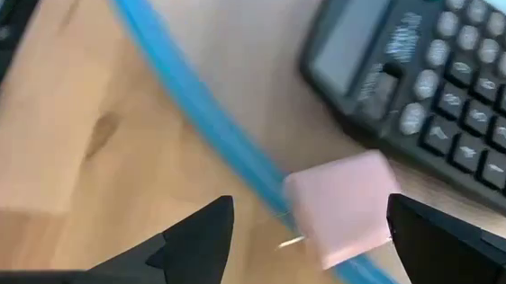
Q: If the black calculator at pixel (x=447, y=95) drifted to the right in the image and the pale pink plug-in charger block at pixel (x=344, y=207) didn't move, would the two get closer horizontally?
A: No
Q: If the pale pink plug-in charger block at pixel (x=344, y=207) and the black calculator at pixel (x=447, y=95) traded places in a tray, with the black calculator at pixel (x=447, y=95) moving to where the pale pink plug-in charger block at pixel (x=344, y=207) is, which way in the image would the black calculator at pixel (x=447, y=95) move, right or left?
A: Left
